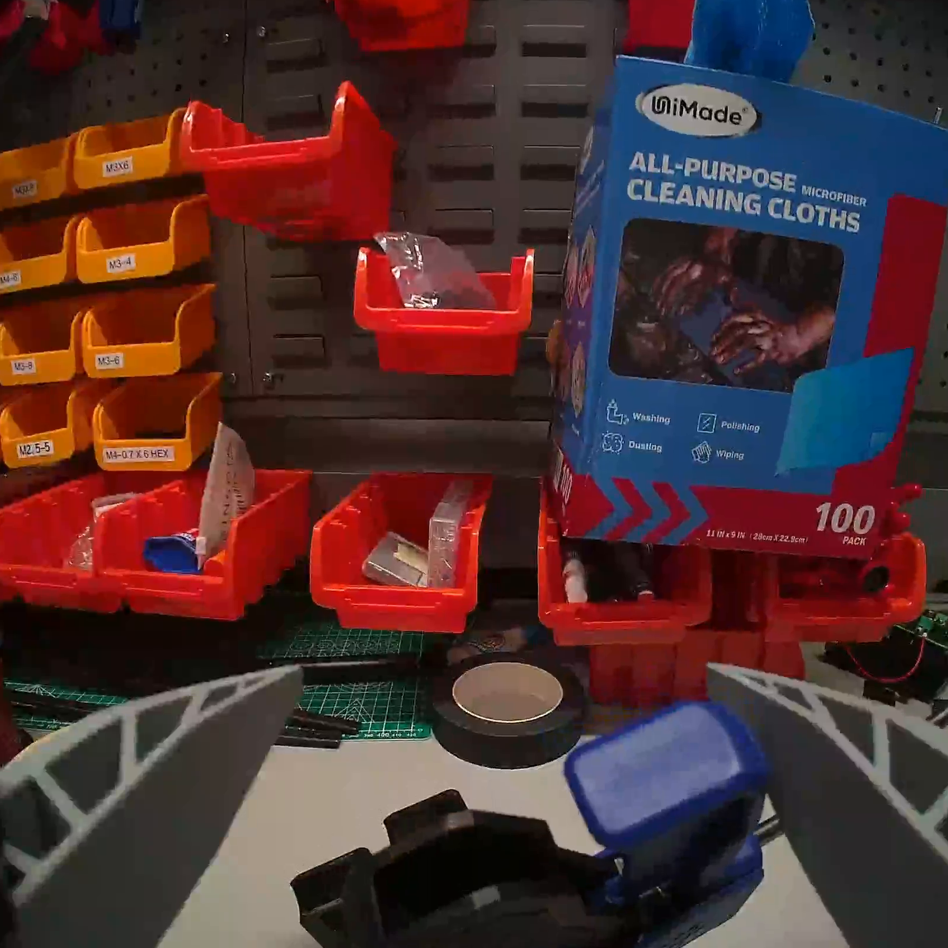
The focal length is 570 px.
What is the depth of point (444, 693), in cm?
40.3
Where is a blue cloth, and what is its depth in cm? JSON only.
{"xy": [753, 22], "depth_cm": 23.7}
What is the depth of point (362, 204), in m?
0.379
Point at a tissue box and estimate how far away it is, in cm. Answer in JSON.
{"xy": [764, 220], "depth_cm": 25.3}
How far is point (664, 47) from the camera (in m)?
0.397
